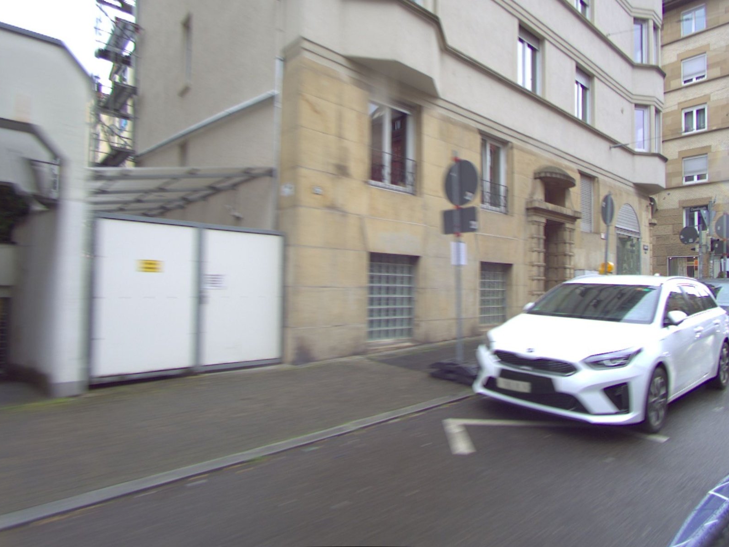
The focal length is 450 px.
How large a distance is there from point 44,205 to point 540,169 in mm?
10655

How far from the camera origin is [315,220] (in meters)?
7.26

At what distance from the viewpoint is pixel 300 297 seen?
7.05m

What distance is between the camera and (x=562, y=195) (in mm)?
12763

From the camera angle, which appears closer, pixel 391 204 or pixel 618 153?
pixel 391 204

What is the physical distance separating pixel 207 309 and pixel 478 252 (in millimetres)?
6120

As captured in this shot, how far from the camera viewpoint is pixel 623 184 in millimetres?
15753

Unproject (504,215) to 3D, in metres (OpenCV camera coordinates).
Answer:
(3.33, -1.32, 10.79)

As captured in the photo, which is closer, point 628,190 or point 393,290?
point 393,290

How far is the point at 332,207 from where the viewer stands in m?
7.47

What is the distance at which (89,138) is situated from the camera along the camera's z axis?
5.29m

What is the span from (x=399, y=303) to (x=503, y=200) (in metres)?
4.47

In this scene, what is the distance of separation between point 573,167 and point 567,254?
8.42 feet

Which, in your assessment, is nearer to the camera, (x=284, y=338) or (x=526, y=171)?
(x=284, y=338)

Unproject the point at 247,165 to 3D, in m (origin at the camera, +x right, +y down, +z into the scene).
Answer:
(-1.93, -1.70, 7.40)

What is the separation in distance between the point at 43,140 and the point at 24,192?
0.76 m

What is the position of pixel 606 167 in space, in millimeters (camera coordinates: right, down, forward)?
(7924, -3345, 14844)

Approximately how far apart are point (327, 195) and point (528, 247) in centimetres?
628

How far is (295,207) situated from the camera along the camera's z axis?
708 cm

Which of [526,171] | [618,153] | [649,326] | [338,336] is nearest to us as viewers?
[649,326]

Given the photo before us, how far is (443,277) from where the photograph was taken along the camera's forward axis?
9374mm

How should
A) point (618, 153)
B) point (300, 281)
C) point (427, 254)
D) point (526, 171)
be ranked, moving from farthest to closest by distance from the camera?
point (618, 153), point (526, 171), point (427, 254), point (300, 281)

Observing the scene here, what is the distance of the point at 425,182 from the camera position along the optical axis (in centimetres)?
898
